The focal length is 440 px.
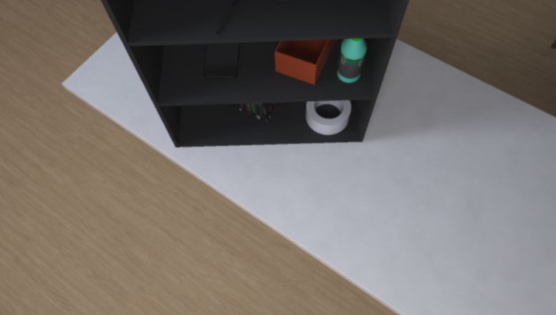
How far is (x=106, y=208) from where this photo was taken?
75.83 inches

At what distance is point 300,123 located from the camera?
118.8 cm

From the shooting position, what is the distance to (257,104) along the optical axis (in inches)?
44.69

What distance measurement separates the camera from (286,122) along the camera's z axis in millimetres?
1191

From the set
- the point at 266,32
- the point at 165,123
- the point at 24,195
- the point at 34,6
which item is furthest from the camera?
the point at 34,6

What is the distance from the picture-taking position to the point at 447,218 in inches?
42.42

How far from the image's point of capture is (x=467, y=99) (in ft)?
4.005

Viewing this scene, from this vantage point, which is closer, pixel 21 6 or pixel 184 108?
pixel 184 108

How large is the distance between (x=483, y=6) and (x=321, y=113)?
166.8cm

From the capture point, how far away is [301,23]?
31.85 inches

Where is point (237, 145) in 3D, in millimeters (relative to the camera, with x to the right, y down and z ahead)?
(-108, -33, 1171)

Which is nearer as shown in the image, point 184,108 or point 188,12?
point 188,12

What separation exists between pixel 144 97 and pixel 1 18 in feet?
5.665

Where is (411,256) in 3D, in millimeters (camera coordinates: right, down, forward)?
(312, 231, 1040)

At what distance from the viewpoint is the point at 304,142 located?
1165 millimetres

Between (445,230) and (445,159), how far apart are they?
191mm

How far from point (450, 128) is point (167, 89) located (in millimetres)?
734

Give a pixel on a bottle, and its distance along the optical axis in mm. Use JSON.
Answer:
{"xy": [351, 59], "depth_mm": 922}
